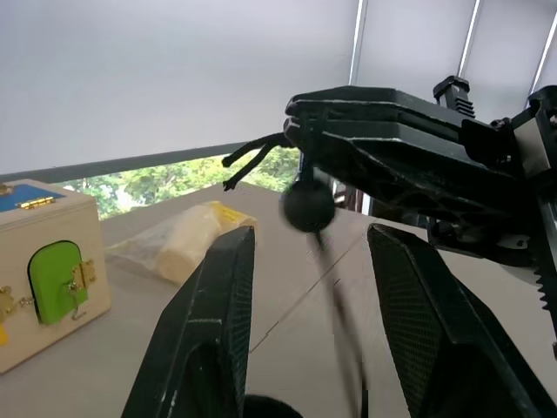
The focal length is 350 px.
Q: Tell me how far into the scene pixel x=275, y=290 sits, measured from the camera.
A. 22.4 cm
B. 43.9 cm
C. 11.4 cm
D. 5.8 cm
A: B
Q: Does pixel x=211, y=38 fall at a range of less than 140 cm from the camera?
A. No
B. Yes
A: B
Q: dist pixel x=275, y=290 to pixel x=453, y=232?
A. 34.0 cm
B. 65.3 cm
A: A
Q: How far is pixel x=473, y=249 from me, looking through this camera?
A. 12.0 cm
B. 4.1 cm
C. 7.0 cm
A: A
Q: How much extra distance from the camera does pixel x=453, y=232 have compared with pixel x=526, y=169?
A. 14.8 cm
B. 4.2 cm
C. 2.2 cm
D. 7.8 cm
A: C
Q: What depth does the camera see pixel x=117, y=160 at?
A. 151.8 cm
B. 104.8 cm
C. 72.3 cm
D. 49.9 cm
A: C
Q: For this image, determine the depth of pixel x=130, y=50.
A. 215.2 cm
B. 120.6 cm
C. 67.6 cm
A: C
Q: Give me the direct distance from pixel x=117, y=160 to pixel x=526, y=169.
A. 75.3 cm
B. 15.7 cm
C. 34.4 cm
D. 164.6 cm
A: A
